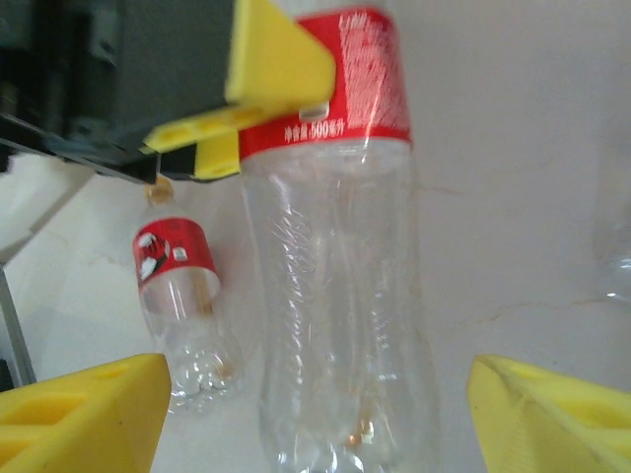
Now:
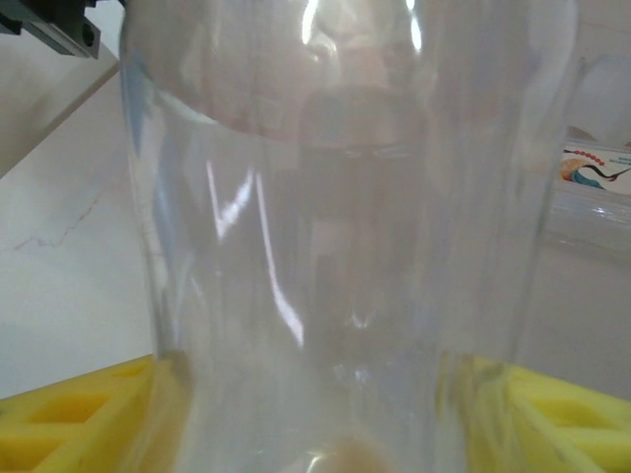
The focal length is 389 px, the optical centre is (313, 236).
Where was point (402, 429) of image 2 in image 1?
out of view
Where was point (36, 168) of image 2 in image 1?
[107, 184]
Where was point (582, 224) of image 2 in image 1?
out of view
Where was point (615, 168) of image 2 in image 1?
out of view
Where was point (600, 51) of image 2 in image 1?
out of view
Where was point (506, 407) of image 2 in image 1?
on the gripper
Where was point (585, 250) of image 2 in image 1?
out of view
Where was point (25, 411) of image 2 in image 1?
on the gripper
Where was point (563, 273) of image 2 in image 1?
out of view
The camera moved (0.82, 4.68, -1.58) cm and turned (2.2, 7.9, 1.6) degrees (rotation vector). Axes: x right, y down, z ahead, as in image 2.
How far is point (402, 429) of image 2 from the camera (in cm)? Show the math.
Match in image 1: out of view, so can't triangulate
Depth by eye: about 24.6 cm
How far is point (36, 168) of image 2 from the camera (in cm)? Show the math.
Match in image 1: (107, 184)
Lens distortion: small
With the camera's turn undone = (107, 184) rotated by (-2.2, -7.9, -1.6) degrees = (32, 202)
Parallax in y = 202 - 168 = 34 px
Pixels from centre = 202 - 236 = -34 px
Depth = (focal length * move down - pixels from centre * move ahead) / parallax = (389 * 4.68 - (-34) * (-1.58)) / 34 = (1820.52 - 53.72) / 34 = 1766.8 / 34 = 52.0 cm
